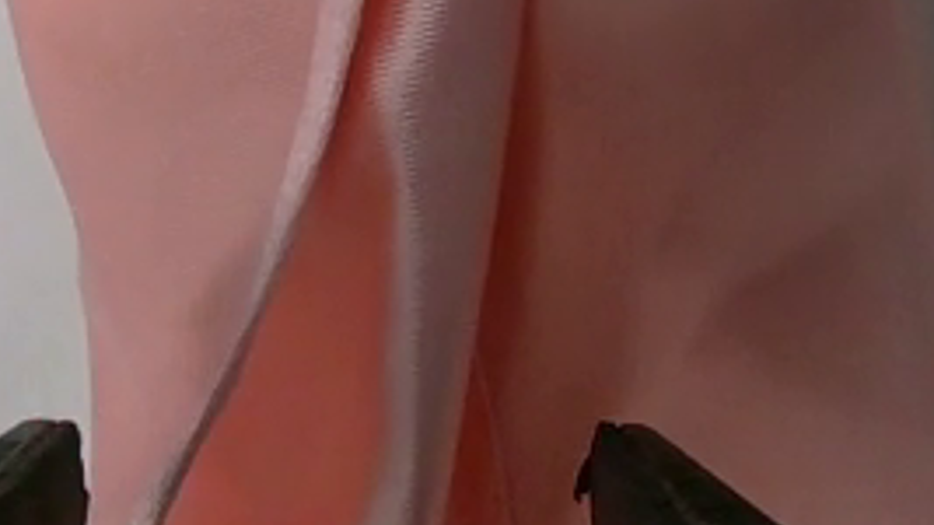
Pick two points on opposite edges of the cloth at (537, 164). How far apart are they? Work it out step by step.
Real size ≈ 10.6 cm
Edge pixels: (77, 231), (926, 109)
Size in pixels = sqrt((926 - 77)^2 + (231 - 109)^2) = 858 px
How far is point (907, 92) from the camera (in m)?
0.16
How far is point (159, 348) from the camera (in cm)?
17.1
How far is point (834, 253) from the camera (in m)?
0.16
